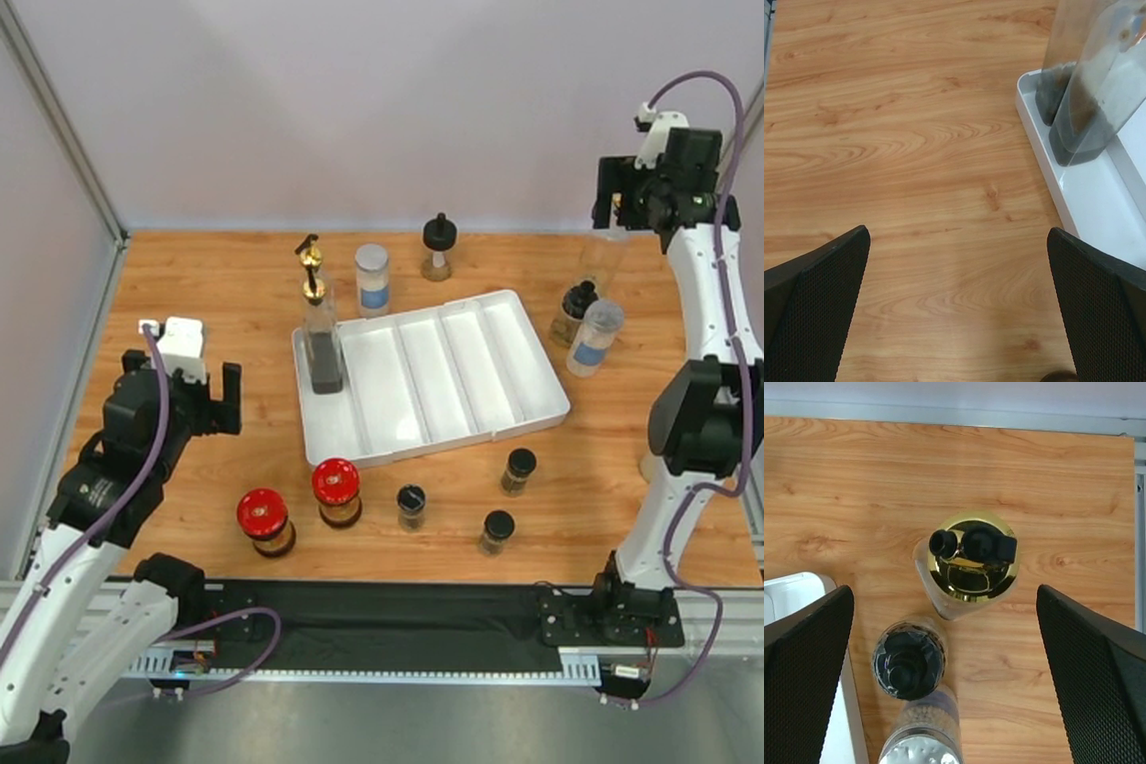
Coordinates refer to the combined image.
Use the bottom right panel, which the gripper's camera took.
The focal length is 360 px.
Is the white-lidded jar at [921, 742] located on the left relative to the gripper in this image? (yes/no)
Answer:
Yes
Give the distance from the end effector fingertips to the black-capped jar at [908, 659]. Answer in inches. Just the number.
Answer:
4.8
